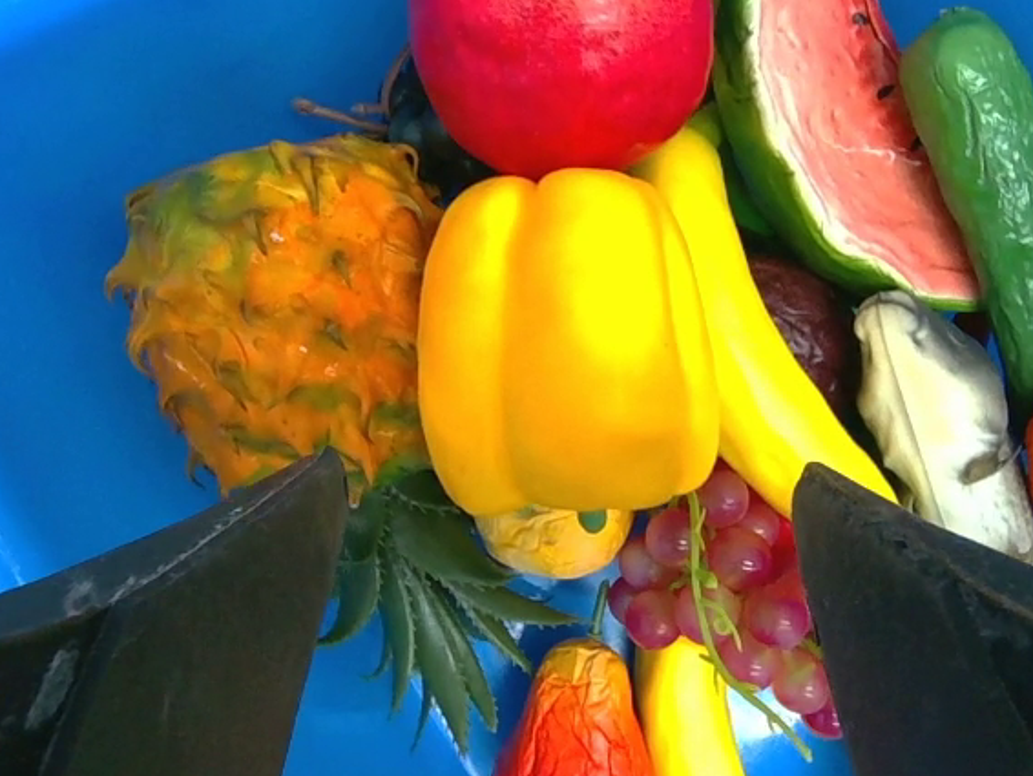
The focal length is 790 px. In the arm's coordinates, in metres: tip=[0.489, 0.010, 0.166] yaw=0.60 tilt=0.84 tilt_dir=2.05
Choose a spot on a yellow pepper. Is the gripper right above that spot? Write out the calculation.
Yellow pepper: pixel (564, 353)
Where the gripper would land: (553, 463)
Offset right in the image ≈ 0.002 m
Offset up in the image ≈ 0.023 m
Image right, in the arm's axes = (cos(yaw), sin(yaw)) = (cos(0.60), sin(0.60)) = (0.825, 0.565)
Image up, in the arm's axes = (-sin(yaw), cos(yaw)) = (-0.565, 0.825)
Move = offset right × image right + offset up × image up = 0.002 × (0.825, 0.565) + 0.023 × (-0.565, 0.825) = (-0.011, 0.020) m
Target = tip + move = (0.489, 0.010) + (-0.011, 0.020) = (0.478, 0.030) m
Distance to move = √((-0.011)² + 0.020²) = 0.023 m
Lined up (within 0.02 m)? 0.023 ≥ 0.02, so no
